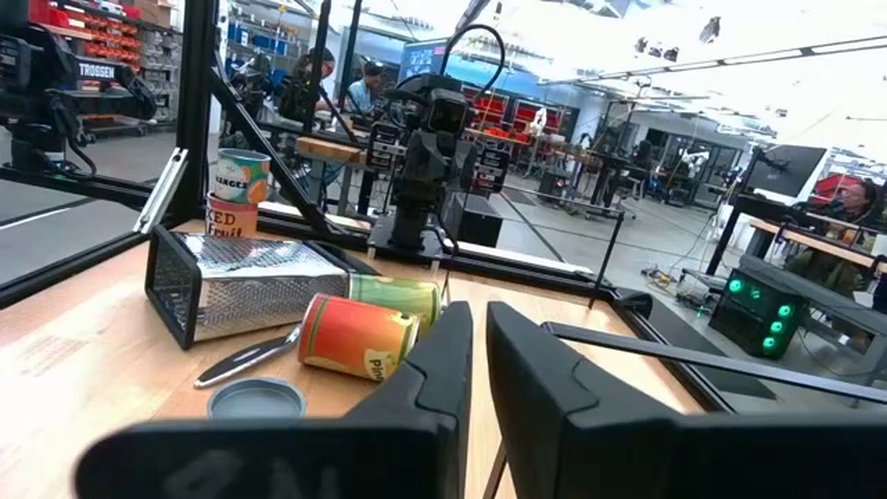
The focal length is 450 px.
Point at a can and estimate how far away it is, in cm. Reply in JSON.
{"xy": [358, 334], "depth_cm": 39.7}
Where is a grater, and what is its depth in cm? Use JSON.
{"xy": [229, 284], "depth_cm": 42.5}
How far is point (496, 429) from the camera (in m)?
0.329
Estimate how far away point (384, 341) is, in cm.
39.6
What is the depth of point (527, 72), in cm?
487.5
